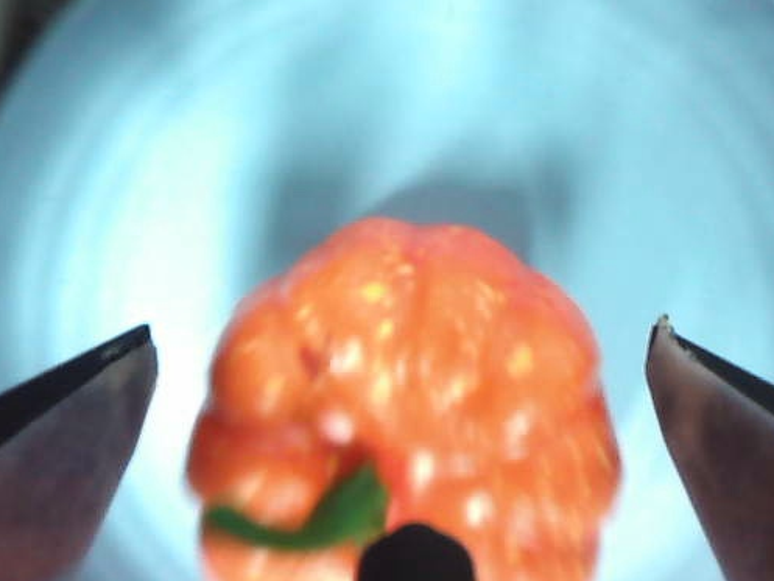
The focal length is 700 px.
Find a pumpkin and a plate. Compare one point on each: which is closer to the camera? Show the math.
Pumpkin: at (418, 413), depth ~ 11.1 cm
Plate: at (393, 39), depth ~ 16.0 cm
Comparison: 11.1 < 16.0
Closer: pumpkin
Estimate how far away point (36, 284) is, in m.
0.157
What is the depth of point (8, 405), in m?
0.095
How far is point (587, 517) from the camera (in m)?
0.114
